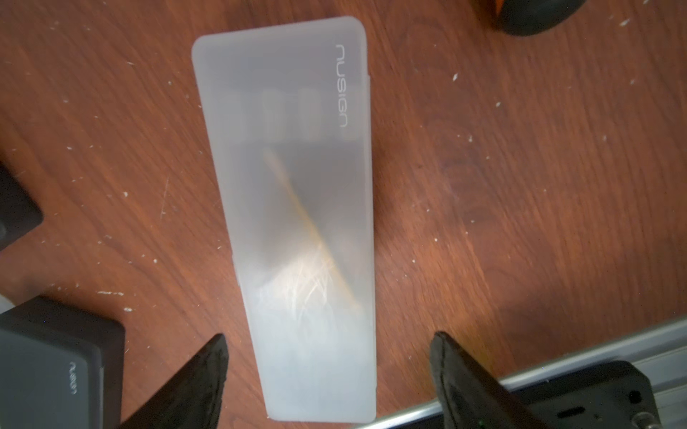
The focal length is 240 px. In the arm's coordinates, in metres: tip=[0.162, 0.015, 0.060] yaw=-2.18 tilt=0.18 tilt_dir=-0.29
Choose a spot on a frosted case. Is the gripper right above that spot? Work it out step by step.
Frosted case: pixel (297, 222)
Where the gripper would land: (336, 293)
Offset right in the picture ≈ -0.020 m
Offset up in the picture ≈ 0.036 m
Picture right, in the arm's axes = (cos(yaw), sin(yaw)) = (cos(-2.18), sin(-2.18)) = (-0.572, -0.820)
Picture up, in the arm's axes = (-sin(yaw), cos(yaw)) = (0.820, -0.572)
Move = offset right × picture right + offset up × picture up = -0.020 × (-0.572, -0.820) + 0.036 × (0.820, -0.572) = (0.041, -0.004) m
Goal = tip + move = (0.162, 0.015) + (0.041, -0.004) = (0.203, 0.011) m
Distance to move = √(0.041² + (-0.004)²) = 0.041 m
Lined up (within 0.02 m)? 0.041 ≥ 0.02, so no
